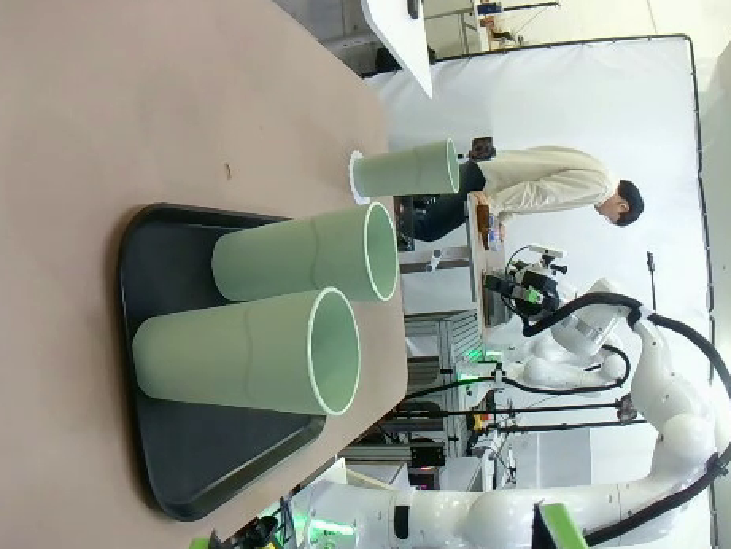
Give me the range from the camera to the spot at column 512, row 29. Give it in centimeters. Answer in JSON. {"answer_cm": 368.5}
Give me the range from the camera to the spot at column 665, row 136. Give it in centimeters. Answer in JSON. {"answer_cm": 300.0}
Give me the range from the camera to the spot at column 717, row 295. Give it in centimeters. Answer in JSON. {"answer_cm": 342.9}
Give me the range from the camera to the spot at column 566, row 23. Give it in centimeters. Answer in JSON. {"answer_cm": 354.2}
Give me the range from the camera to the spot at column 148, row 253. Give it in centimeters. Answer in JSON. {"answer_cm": 44.3}
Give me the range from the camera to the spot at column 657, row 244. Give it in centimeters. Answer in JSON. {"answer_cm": 305.2}
